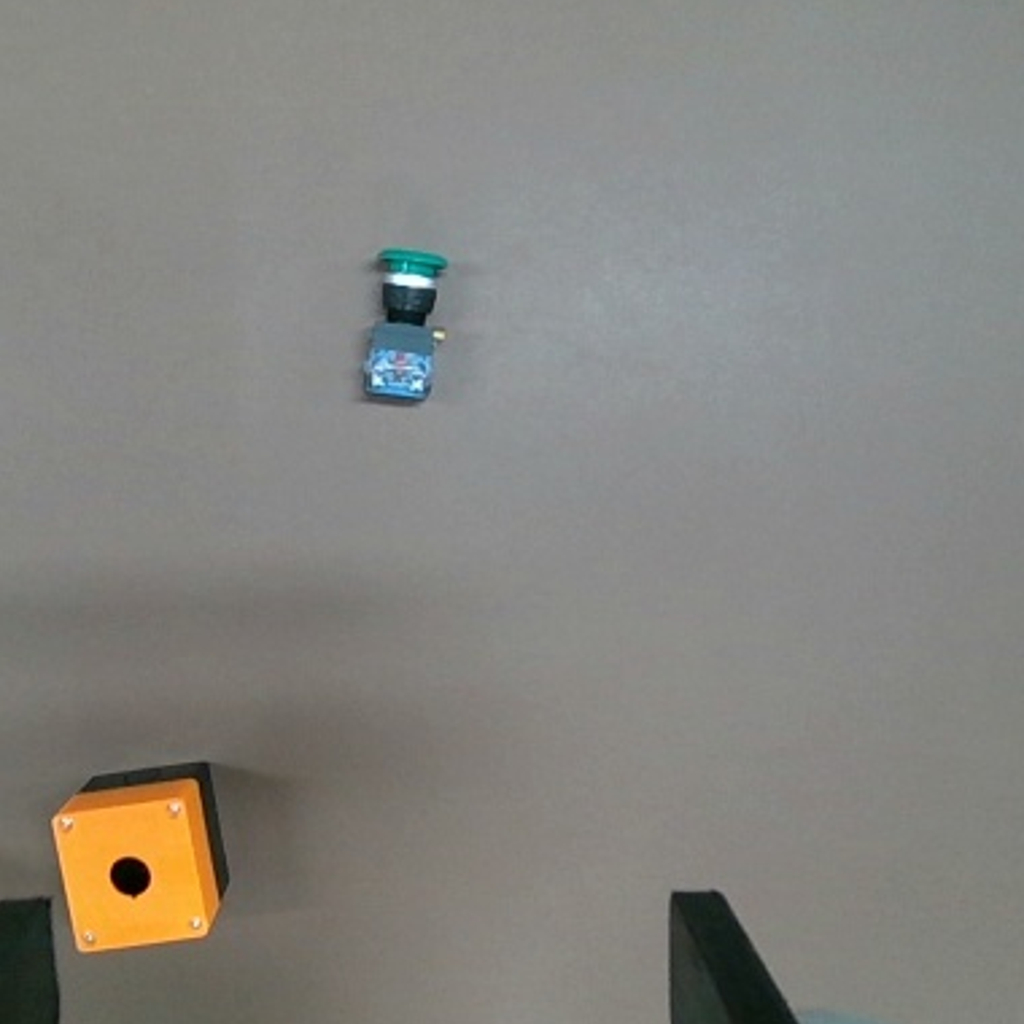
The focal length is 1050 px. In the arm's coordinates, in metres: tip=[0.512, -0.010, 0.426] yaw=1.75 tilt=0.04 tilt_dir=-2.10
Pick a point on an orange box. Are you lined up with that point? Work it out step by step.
Orange box: at (136, 836)
Going straight down, the gripper lands at: (429, 568)
Offset right in the picture ≈ -0.156 m
Offset up in the picture ≈ -0.133 m
Picture right, in the arm's axes = (cos(yaw), sin(yaw)) = (cos(1.75), sin(1.75)) = (-0.178, 0.984)
Picture up, in the arm's axes = (-sin(yaw), cos(yaw)) = (-0.984, -0.178)
Move = offset right × picture right + offset up × picture up = -0.156 × (-0.178, 0.984) + (-0.133) × (-0.984, -0.178) = (0.159, -0.130) m
Target = tip + move = (0.512, -0.010) + (0.159, -0.130) = (0.671, -0.140) m
Length of the move = √(0.159² + (-0.130)²) = 0.205 m
Lined up (within 0.02 m)? 0.205 ≥ 0.02, so no
